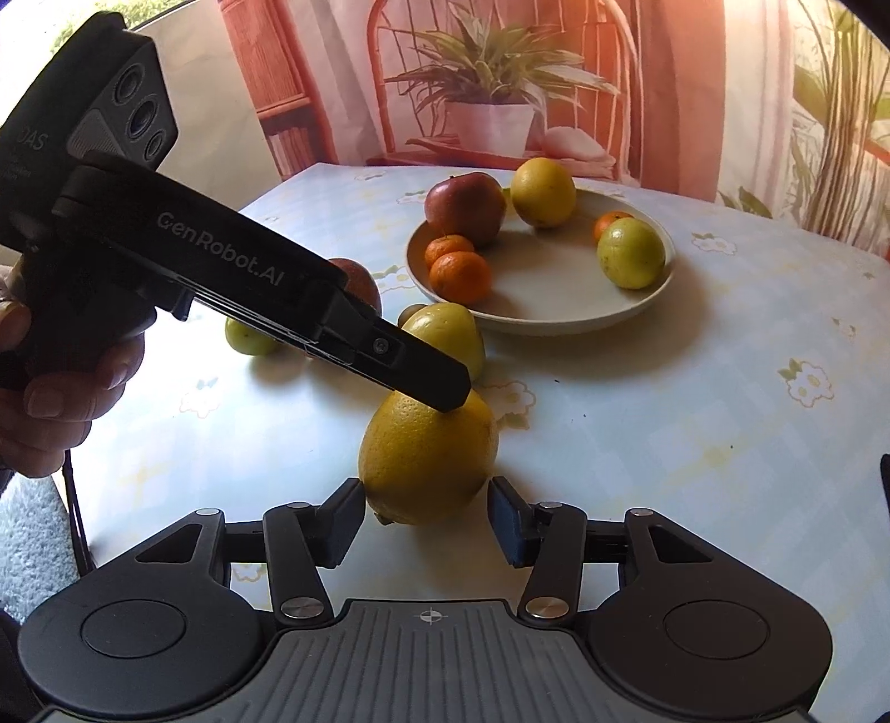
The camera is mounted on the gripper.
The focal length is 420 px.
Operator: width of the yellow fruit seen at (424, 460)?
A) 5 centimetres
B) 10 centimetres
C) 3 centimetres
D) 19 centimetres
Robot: A)
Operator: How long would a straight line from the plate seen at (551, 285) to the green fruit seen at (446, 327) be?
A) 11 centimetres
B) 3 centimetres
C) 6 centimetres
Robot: A)
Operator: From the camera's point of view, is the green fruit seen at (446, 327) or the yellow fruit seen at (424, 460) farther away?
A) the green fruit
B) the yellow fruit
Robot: A)
